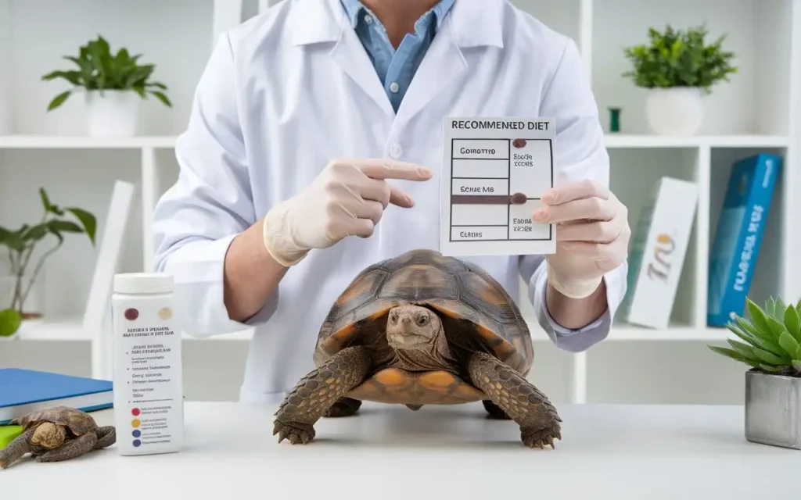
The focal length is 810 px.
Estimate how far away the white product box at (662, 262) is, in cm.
197.1
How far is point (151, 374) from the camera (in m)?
0.83
